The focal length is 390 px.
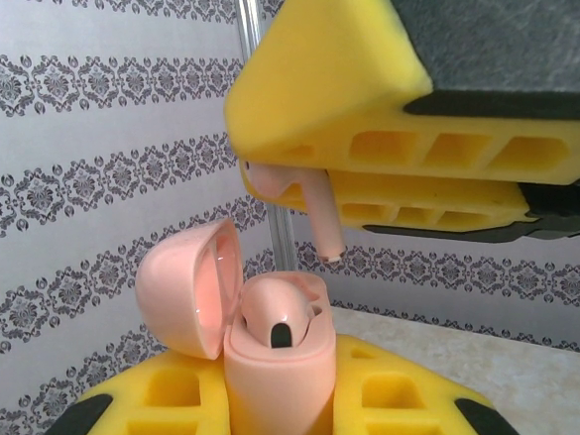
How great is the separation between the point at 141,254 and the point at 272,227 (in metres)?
0.334

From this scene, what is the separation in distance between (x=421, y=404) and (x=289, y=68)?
0.058m

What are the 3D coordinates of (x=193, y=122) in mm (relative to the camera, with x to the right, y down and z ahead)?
(-170, -168, 684)

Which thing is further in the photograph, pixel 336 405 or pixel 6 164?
pixel 6 164

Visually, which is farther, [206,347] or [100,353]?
[100,353]

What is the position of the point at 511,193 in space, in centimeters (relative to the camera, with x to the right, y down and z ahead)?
(4.7, -0.5, 8.3)

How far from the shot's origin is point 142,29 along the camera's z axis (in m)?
0.591

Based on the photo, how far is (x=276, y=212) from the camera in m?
0.864

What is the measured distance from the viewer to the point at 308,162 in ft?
0.232

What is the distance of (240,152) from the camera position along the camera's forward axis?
7.3 cm

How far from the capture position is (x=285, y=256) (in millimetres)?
891

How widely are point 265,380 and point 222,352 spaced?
16mm

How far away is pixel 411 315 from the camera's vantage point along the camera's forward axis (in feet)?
2.553

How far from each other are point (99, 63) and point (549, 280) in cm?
75.6

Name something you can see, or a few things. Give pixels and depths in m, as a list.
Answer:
- pinkish-beige earbud (316, 221): 0.079 m
- open pink charging case (272, 370): 0.061 m

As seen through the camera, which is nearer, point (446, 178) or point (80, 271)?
point (446, 178)

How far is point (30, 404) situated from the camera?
1.566 feet

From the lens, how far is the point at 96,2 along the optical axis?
1.738 ft
